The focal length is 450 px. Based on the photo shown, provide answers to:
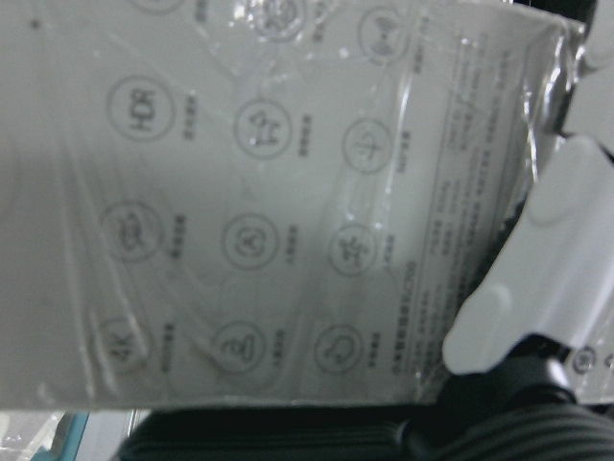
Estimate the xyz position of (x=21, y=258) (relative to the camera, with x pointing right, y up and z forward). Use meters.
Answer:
(-0.168, -0.015, 0.261)

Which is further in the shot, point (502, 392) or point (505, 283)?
point (505, 283)

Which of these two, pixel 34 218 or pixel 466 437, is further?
pixel 34 218

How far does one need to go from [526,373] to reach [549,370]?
0.041 feet

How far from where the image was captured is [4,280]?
0.259m

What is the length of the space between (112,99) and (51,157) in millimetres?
49

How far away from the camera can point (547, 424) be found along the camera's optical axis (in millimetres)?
217

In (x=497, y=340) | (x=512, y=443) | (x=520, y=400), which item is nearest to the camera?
(x=512, y=443)

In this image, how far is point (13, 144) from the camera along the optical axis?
25.3cm

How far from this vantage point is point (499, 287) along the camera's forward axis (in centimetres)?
28.0

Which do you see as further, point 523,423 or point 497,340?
point 497,340

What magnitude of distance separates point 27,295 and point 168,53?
0.167 metres

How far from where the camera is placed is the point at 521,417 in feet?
0.746

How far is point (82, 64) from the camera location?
25.6 centimetres

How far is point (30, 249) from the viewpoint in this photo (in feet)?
0.856

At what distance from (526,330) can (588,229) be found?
7.0cm

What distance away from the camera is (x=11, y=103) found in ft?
0.823

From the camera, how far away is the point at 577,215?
0.858ft

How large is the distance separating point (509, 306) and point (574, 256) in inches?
1.82

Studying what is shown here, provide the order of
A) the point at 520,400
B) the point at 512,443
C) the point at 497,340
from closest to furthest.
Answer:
the point at 512,443
the point at 520,400
the point at 497,340

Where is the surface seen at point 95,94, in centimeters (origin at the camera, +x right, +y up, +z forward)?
(-12.4, 8.1, 25.8)

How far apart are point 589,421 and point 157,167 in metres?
0.270

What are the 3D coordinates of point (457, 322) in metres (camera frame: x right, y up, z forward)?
(0.100, -0.059, 0.298)
